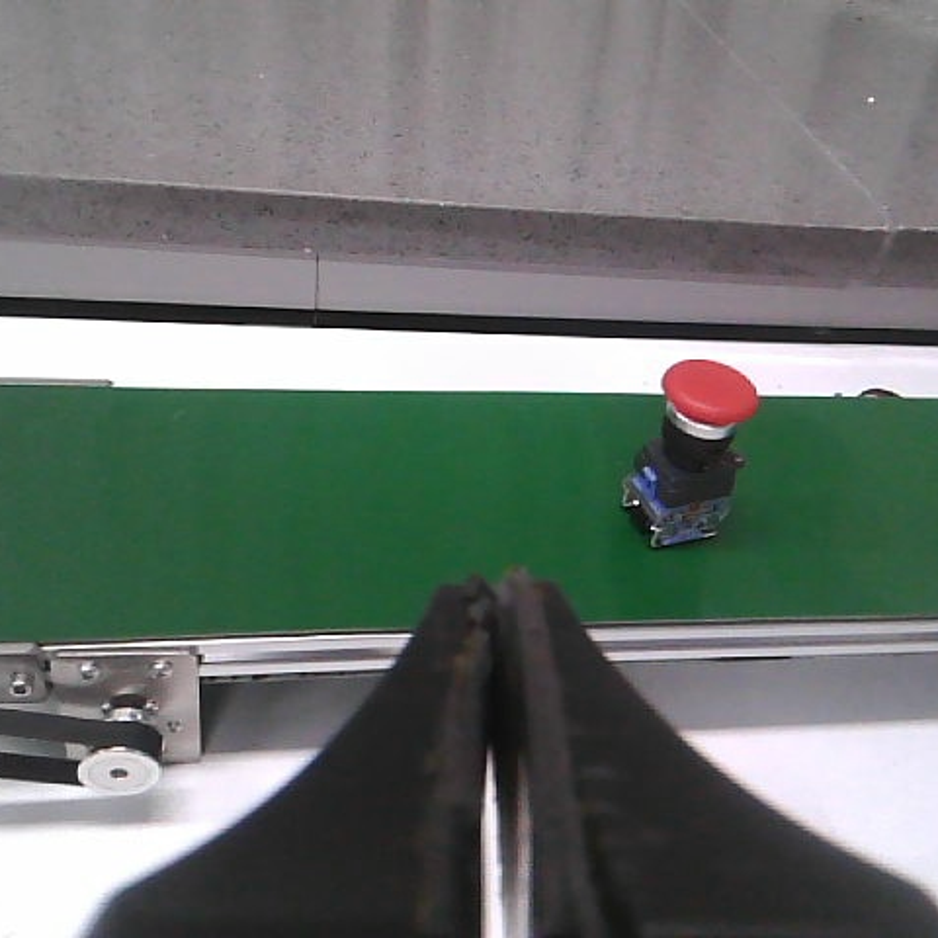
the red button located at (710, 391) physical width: 3.5 centimeters
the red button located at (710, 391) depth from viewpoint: 37.1 centimeters
